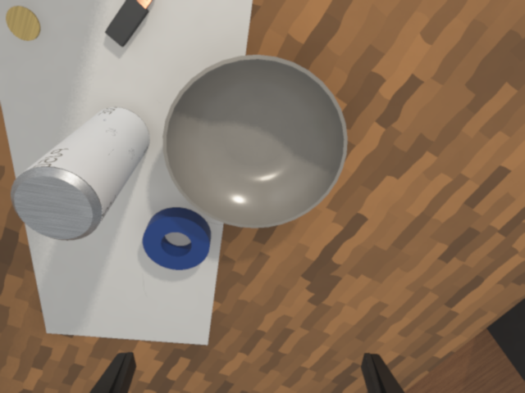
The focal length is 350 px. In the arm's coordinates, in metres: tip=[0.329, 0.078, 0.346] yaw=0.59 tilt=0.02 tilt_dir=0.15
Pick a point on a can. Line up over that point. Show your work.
Can: pixel (81, 175)
Going straight down, the gripper lands at: (248, 103)
Error right in the image ≈ -0.099 m
Error up in the image ≈ -0.012 m
Image right, in the arm's axes = (cos(yaw), sin(yaw)) = (cos(0.59), sin(0.59)) = (0.831, 0.556)
Image up, in the arm's axes = (-sin(yaw), cos(yaw)) = (-0.556, 0.831)
Move = error right × image right + error up × image up = -0.099 × (0.831, 0.556) + (-0.012) × (-0.556, 0.831) = (-0.076, -0.065) m
New position = tip + move = (0.329, 0.078) + (-0.076, -0.065) = (0.253, 0.013) m
Length of the move = √((-0.076)² + (-0.065)²) = 0.100 m
Lined up before the move (within 0.02 m)? 0.100 ≥ 0.02, so no
